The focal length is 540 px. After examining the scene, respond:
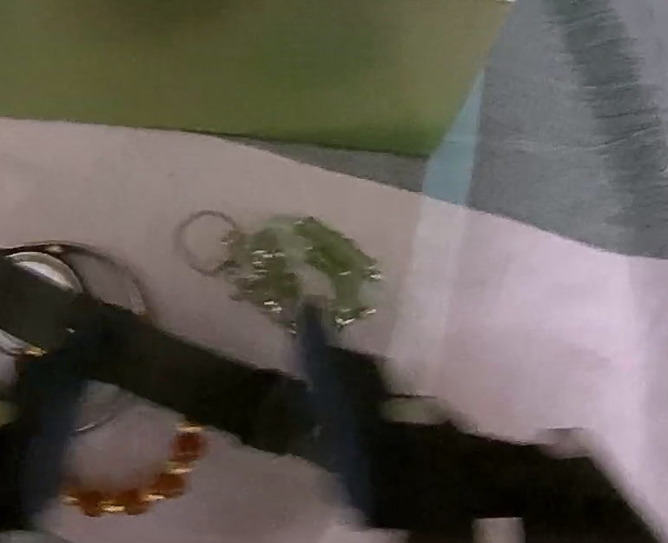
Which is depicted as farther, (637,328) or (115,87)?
(637,328)

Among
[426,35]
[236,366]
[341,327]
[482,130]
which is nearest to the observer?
[426,35]

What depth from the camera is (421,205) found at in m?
0.164

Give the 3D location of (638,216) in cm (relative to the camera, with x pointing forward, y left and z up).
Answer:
(16.4, -10.7, 1.3)

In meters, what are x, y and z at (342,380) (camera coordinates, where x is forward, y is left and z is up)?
(0.101, -0.002, -0.021)

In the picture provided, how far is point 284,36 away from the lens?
113mm

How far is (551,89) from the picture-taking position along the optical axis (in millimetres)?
179

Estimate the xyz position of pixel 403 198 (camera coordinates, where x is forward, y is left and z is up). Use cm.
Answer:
(16.4, -2.2, 2.2)

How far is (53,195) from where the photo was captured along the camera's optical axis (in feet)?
0.497

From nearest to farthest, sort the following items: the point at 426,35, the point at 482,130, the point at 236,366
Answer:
1. the point at 426,35
2. the point at 236,366
3. the point at 482,130

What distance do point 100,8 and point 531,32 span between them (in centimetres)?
16.0

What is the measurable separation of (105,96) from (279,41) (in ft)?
0.199

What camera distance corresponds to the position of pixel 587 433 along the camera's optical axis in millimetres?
152

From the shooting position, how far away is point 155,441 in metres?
0.138

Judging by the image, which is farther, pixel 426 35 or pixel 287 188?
pixel 287 188

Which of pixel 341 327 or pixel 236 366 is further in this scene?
pixel 341 327

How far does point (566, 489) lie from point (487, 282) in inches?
3.54

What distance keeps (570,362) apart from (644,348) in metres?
0.032

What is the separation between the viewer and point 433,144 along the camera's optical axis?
0.159 m

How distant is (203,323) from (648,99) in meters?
0.165

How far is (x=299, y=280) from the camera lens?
15.3 cm

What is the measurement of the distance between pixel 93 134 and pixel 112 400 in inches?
3.41

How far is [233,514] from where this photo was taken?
5.37 inches
